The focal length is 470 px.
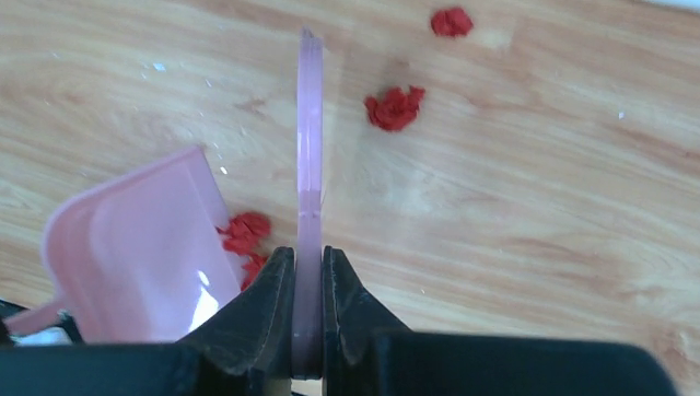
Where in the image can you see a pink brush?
(311, 138)

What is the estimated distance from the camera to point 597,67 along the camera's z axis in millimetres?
341

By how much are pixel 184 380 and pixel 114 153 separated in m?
0.351

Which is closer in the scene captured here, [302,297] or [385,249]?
[302,297]

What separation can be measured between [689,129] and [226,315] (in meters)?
0.373

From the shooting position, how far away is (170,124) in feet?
1.105

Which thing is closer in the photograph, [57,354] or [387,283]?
[57,354]

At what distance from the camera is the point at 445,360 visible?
0.109 ft

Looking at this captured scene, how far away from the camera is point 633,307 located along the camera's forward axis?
1.184ft

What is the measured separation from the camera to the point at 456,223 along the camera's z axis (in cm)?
35.1

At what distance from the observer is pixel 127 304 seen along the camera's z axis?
1.110ft

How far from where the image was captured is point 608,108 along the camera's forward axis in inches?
13.55

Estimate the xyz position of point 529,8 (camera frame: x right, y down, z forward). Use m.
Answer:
(0.123, -0.131, 0.335)

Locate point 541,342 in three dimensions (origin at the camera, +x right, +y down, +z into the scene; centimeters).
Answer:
(1.4, 1.0, 3.5)

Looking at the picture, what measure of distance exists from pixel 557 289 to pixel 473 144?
0.406ft

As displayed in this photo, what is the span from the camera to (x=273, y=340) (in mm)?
76

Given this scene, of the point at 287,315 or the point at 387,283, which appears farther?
the point at 387,283

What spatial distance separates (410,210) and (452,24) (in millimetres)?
131

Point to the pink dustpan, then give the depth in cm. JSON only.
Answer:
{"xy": [137, 253], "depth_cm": 34.2}
